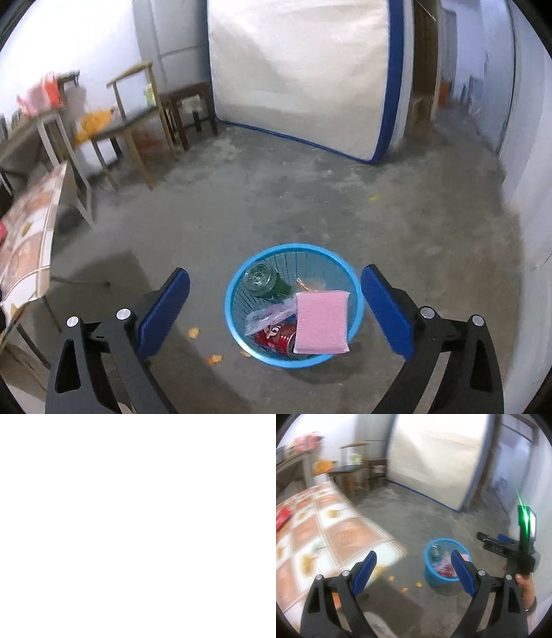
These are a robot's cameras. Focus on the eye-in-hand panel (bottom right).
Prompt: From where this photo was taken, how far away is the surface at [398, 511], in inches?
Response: ~42.8 inches.

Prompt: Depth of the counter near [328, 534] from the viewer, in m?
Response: ~0.152 metres.

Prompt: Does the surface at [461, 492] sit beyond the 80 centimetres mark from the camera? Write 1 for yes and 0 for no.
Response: 1

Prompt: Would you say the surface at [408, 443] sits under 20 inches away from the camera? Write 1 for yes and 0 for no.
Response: 0

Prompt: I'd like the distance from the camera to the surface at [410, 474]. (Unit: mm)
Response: ~1422 millimetres.

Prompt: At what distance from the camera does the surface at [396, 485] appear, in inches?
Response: ~64.2 inches.

